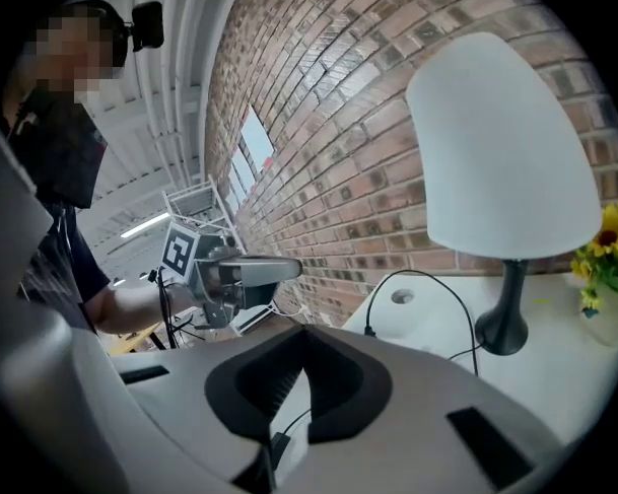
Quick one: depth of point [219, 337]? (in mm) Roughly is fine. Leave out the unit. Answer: 1792
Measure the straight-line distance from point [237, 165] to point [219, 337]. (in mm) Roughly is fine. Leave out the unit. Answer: 2192
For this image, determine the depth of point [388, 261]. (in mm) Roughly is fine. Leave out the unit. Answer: 435
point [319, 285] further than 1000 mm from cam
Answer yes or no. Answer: no
